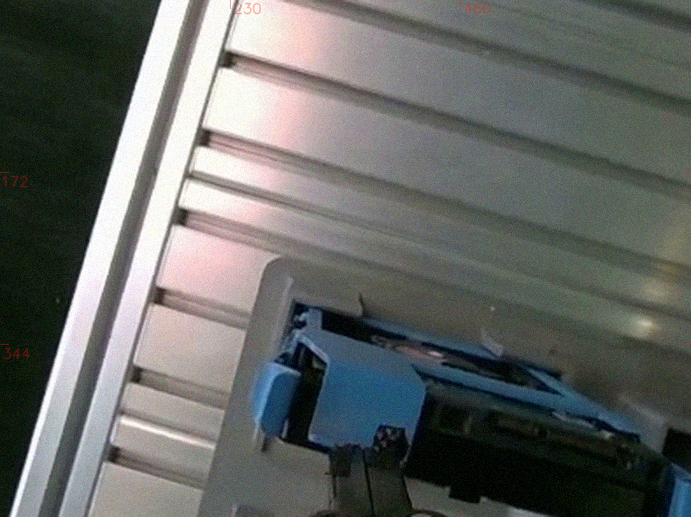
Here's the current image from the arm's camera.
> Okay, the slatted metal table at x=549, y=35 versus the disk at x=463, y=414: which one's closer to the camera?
the disk
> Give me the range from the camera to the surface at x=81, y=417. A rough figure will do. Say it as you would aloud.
three hundred forty-one millimetres
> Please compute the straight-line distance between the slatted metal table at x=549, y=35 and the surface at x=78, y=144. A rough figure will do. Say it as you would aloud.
nine hundred seventy-two millimetres
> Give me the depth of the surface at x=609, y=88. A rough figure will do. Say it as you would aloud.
three hundred thirty-four millimetres
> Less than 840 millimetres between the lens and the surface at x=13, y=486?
no
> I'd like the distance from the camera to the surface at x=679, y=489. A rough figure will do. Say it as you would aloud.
one hundred eighty millimetres
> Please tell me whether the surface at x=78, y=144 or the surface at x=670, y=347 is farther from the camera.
the surface at x=78, y=144
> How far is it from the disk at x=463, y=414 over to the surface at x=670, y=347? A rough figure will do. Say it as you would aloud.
two hundred one millimetres
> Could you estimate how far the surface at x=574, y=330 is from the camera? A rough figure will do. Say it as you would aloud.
three hundred forty millimetres
